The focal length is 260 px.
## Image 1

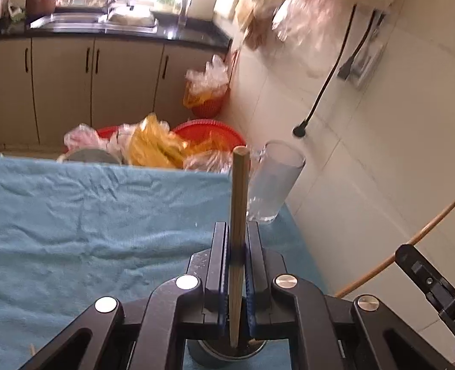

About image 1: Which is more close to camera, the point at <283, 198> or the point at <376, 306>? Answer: the point at <376, 306>
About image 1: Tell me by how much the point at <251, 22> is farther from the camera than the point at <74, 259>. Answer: roughly 471 millimeters
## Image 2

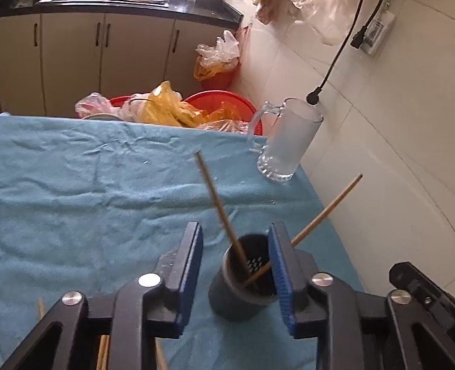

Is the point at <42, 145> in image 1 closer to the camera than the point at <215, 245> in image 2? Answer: nope
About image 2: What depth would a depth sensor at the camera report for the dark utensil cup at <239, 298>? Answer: roughly 254 millimeters
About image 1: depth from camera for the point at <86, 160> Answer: roughly 768 millimeters
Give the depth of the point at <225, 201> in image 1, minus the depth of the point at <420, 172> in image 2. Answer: 146 millimeters
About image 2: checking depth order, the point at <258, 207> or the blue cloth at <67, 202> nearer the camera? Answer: the blue cloth at <67, 202>
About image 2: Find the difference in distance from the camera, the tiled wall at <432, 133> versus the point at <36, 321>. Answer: roughly 149 millimeters
